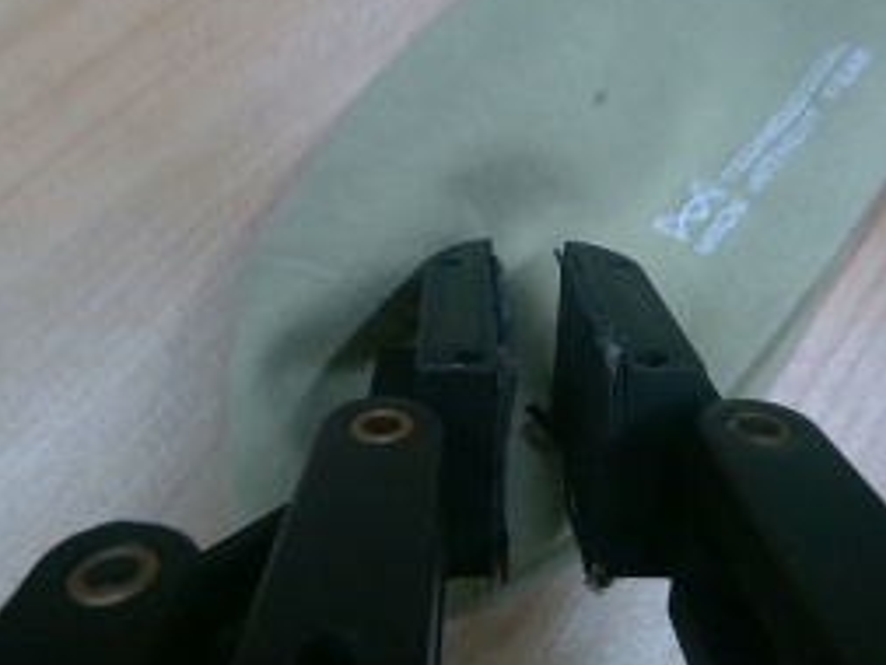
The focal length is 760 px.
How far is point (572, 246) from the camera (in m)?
0.100
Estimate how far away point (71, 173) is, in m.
0.122
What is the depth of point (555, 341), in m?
0.101
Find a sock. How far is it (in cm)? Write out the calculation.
Location: (625, 75)
Opposite edges: (421, 31), (790, 348)
Size in pixels = √((790 - 421)² + (348 - 31)²) = 486 px
True size ≈ 7.7 cm
Depth = focal length × true size / size in pixels = 760 × 7.7 / 486 = 12.0 cm
